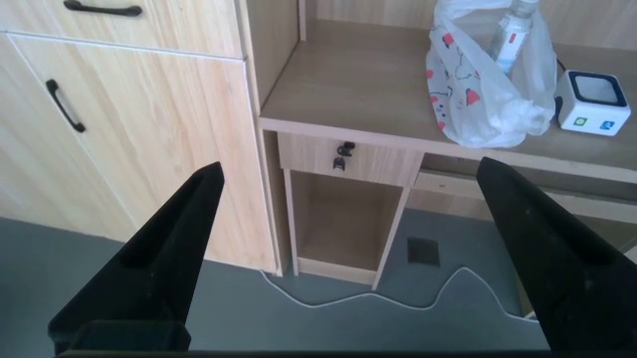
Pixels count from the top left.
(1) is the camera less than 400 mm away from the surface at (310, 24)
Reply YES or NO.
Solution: NO
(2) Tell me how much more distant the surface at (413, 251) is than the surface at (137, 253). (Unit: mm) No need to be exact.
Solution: 1007
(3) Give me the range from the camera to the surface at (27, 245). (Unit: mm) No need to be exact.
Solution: 1050
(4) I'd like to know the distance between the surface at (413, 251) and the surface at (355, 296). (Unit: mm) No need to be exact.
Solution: 256
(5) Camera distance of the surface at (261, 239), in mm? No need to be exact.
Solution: 849
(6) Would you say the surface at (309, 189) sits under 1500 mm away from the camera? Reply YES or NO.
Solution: YES
